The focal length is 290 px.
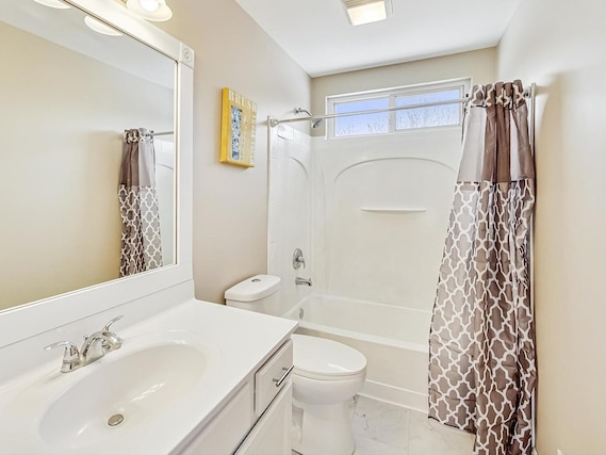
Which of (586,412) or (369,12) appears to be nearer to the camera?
(586,412)

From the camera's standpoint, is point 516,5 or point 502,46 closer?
point 516,5

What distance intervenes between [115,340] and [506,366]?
1.73m

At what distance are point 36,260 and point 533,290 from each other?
2.01 m

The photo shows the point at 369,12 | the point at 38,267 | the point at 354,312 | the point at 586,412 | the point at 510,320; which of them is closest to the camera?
the point at 38,267

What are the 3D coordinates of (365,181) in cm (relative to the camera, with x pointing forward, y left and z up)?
(276, -59, 43)

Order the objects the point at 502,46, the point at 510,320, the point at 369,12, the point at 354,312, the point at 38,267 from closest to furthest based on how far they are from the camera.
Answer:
the point at 38,267
the point at 510,320
the point at 369,12
the point at 502,46
the point at 354,312

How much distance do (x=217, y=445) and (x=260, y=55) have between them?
2108 mm

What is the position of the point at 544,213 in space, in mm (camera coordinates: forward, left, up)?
(1343, -1080, 62)

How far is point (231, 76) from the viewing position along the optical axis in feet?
5.41

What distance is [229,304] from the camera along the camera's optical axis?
1583mm

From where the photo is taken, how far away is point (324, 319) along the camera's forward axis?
280 cm

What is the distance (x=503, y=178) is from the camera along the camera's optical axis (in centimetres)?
152

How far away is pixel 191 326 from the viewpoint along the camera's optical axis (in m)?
1.06

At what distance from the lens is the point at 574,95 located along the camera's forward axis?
1105mm

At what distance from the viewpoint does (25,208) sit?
2.58ft

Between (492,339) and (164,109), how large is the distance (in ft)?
6.29

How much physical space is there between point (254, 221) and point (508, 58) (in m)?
2.00

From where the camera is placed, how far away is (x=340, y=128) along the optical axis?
2.93 m

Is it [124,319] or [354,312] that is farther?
[354,312]

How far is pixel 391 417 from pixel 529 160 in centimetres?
164

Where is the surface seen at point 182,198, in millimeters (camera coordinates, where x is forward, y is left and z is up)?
(1306, 555, 132)

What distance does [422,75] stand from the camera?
254 centimetres
